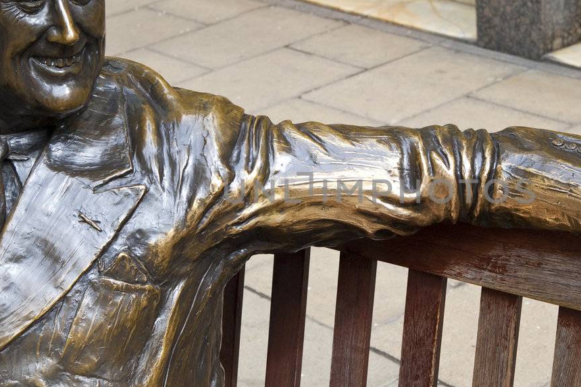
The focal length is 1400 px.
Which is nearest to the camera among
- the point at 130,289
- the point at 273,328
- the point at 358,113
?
the point at 130,289

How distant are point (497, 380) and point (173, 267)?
65 centimetres

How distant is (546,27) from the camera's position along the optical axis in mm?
6370

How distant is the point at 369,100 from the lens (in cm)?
606

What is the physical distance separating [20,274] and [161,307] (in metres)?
0.24

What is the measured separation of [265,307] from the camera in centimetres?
463

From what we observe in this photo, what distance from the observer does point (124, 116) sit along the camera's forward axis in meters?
2.46

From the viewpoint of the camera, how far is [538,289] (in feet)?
8.12

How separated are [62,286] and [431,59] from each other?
14.4 ft

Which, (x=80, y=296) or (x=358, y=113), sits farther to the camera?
(x=358, y=113)

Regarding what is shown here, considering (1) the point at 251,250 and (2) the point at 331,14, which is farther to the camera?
(2) the point at 331,14

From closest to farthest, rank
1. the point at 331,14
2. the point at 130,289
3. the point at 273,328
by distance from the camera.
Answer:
the point at 130,289
the point at 273,328
the point at 331,14

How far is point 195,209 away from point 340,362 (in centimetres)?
58

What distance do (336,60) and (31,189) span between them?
4354mm

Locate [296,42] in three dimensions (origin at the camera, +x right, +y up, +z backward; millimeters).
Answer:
(29, 754, -6977)

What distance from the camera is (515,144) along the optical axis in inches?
94.3

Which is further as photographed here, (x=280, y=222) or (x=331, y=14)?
(x=331, y=14)

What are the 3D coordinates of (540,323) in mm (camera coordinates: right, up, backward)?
(776, -404, -4313)

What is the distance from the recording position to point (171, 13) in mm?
7542

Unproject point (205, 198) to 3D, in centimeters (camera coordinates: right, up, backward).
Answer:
(-14, -1, -238)

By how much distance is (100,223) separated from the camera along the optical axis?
237 centimetres

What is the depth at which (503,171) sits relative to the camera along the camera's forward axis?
237cm

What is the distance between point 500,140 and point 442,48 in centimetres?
434
